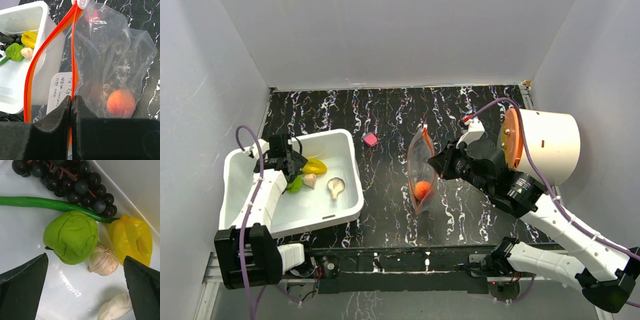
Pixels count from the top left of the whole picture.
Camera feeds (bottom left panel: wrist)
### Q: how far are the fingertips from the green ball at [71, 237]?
Looks like 2.9 centimetres.

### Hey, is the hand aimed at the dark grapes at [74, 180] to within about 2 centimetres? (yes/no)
no

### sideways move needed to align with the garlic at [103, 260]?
Something like 2.4 centimetres right.

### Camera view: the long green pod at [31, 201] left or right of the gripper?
Looks like left.

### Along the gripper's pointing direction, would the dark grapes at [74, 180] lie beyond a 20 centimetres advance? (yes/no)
no

